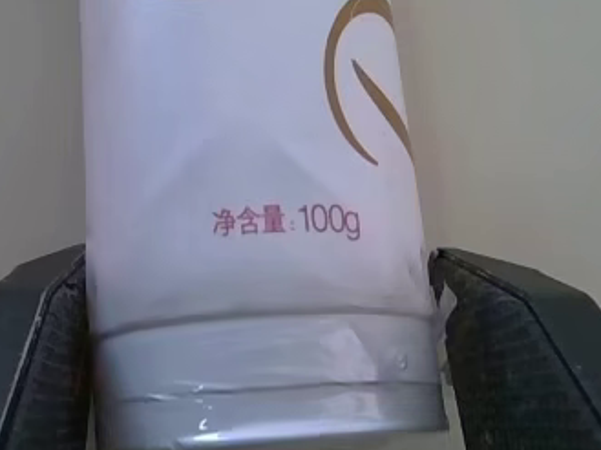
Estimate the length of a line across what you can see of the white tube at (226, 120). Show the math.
Actual size ≈ 4.3 cm
Edges: (86, 128), (405, 110)
Size in the image = √((405 − 86)² + (128 − 110)²) = 320 px
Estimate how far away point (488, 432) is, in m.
0.08
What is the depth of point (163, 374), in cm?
8.1
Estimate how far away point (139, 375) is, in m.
0.08
